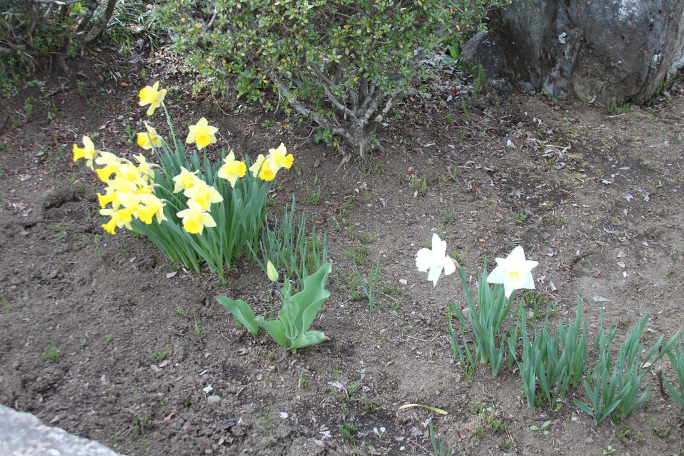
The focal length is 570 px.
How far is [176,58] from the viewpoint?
4269mm

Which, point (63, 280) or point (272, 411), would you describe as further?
point (63, 280)

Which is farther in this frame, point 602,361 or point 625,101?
point 625,101

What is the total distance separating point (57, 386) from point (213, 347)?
0.62m

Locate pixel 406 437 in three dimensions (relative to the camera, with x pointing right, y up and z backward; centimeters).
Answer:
(25, -80, -218)

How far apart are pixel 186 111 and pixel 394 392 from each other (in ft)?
8.18

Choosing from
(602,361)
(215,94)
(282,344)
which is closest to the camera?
(602,361)

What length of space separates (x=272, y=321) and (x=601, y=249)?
1980mm

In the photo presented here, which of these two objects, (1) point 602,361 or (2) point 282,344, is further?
(2) point 282,344

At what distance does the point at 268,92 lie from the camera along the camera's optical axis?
4078 mm

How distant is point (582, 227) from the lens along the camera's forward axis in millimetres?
3341

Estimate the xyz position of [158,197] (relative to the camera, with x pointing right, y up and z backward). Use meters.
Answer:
(-0.84, 0.14, -2.61)

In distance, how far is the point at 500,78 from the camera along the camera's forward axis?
4.63 metres

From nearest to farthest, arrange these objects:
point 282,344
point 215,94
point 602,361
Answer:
point 602,361 < point 282,344 < point 215,94

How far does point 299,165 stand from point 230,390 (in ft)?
5.57

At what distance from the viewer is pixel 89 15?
13.0ft

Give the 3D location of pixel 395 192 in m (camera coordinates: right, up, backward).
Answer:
(0.33, 0.22, -3.53)

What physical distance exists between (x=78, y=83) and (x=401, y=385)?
9.94 ft

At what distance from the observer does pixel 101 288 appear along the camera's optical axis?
8.77ft

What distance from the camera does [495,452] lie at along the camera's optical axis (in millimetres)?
2113

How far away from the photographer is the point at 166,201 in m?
2.42

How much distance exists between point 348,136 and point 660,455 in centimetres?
235

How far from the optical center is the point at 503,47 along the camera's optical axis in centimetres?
455
